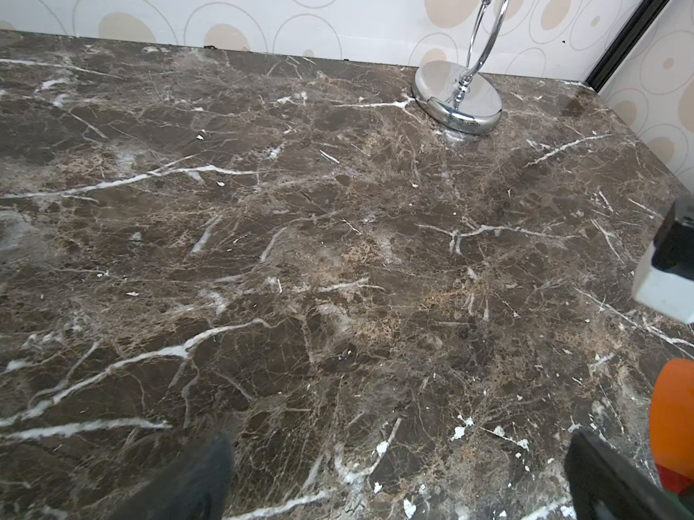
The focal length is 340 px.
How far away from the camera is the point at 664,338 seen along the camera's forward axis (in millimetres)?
335

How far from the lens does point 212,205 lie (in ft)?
1.085

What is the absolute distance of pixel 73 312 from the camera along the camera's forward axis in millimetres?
264

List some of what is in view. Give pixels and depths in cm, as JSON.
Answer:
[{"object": "silver hooked stand", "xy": [459, 100], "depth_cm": 47.5}, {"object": "orange half-round lego dome", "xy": [691, 417], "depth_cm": 15.2}]

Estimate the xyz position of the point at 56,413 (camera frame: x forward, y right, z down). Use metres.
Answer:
(0.231, -0.172, 0.087)

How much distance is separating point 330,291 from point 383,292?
0.049 meters

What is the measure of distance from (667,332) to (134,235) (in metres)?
0.551

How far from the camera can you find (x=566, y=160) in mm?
489

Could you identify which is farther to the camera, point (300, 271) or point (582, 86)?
point (582, 86)

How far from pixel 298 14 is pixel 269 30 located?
46 mm

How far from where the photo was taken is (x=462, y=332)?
0.301m

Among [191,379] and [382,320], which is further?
[382,320]

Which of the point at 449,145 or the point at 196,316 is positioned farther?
the point at 449,145

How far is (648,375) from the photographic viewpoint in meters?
0.307

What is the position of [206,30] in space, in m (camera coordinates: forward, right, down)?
(0.479, -0.179, -0.283)

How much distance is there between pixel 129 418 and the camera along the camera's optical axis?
0.769 ft

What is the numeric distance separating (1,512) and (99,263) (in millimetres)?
146

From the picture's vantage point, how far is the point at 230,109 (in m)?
0.405
